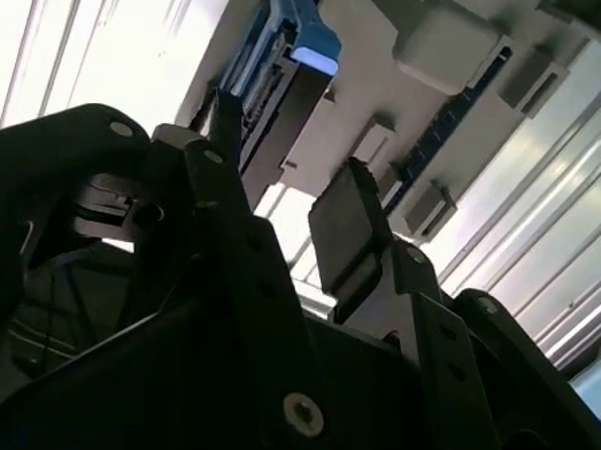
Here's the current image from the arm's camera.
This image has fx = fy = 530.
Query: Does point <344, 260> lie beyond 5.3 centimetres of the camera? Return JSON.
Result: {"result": true}
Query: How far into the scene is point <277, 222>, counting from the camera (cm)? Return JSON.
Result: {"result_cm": 41.7}
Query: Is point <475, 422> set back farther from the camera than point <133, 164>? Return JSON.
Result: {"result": false}
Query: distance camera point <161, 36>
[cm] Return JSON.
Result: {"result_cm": 32.7}
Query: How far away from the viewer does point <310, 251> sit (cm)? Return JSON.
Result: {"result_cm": 43.5}
